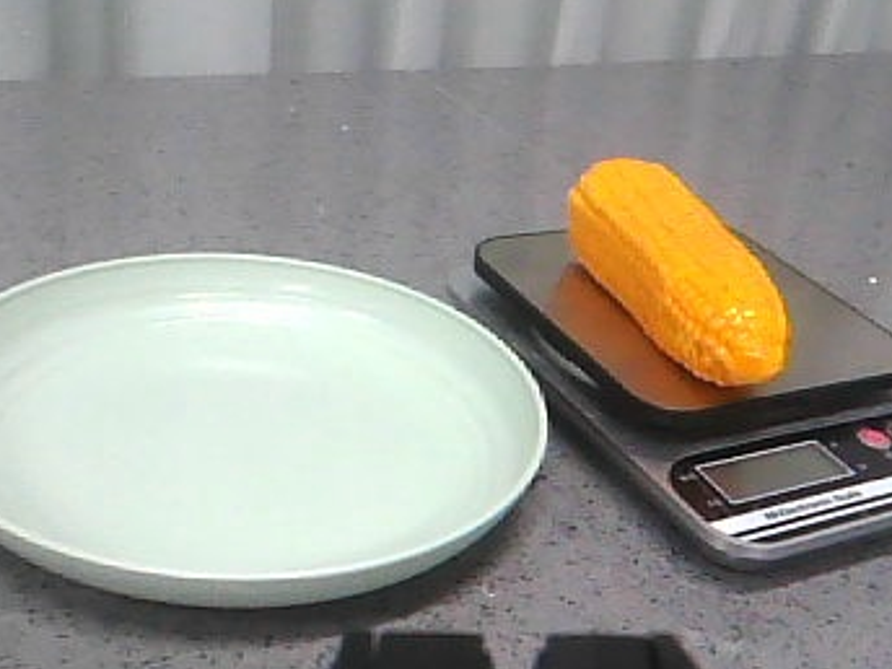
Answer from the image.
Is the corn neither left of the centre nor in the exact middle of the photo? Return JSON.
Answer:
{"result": "yes"}
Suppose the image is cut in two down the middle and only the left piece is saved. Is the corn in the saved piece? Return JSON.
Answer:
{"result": "no"}
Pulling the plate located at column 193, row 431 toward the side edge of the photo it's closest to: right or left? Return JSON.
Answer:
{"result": "left"}
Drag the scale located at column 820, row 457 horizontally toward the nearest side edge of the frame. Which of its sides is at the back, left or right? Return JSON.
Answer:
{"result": "left"}
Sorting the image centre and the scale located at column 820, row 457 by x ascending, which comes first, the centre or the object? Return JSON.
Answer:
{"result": "the centre"}
